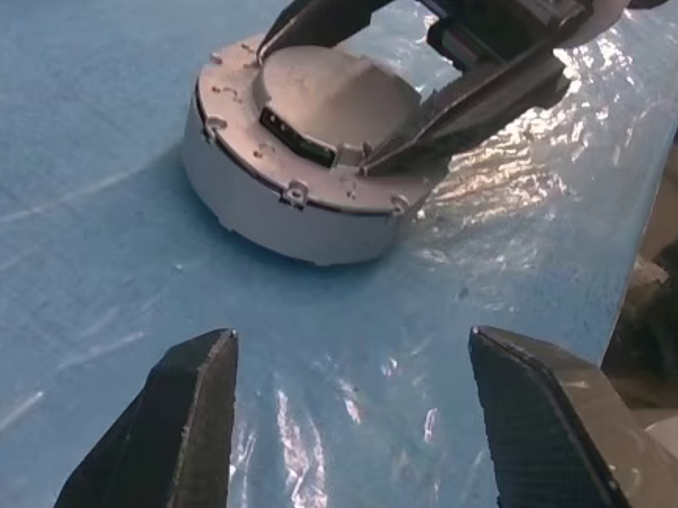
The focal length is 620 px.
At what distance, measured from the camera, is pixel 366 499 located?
0.160 metres

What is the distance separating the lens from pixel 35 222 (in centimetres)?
18.3

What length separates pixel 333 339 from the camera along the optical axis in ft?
0.630

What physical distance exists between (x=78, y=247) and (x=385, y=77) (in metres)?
0.120

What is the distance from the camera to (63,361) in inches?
6.14

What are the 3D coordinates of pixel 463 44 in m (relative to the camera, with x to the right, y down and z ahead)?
(0.043, -0.074, 0.225)

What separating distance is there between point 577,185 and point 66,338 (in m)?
0.244

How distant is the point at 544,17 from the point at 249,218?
11.5cm

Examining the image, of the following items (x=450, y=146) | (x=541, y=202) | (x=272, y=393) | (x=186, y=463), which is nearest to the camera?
(x=186, y=463)

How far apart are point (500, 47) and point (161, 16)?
15.8cm

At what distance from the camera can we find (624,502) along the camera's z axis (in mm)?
62

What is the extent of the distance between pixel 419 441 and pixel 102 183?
132 mm

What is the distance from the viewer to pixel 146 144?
0.224 meters

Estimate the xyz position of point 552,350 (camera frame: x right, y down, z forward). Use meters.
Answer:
(0.030, 0.014, 0.087)

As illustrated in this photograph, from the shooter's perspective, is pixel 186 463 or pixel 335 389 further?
pixel 335 389

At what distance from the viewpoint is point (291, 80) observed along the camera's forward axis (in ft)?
0.680

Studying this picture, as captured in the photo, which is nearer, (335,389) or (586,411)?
(586,411)

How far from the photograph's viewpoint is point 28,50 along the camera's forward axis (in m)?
0.238

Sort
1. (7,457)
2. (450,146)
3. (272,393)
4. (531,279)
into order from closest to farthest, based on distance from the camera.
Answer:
(7,457)
(272,393)
(450,146)
(531,279)

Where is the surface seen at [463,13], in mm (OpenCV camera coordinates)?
(44, -85, 227)

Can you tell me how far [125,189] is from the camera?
0.205m

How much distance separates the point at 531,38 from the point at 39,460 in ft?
0.636

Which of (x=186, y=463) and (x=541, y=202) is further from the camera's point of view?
(x=541, y=202)
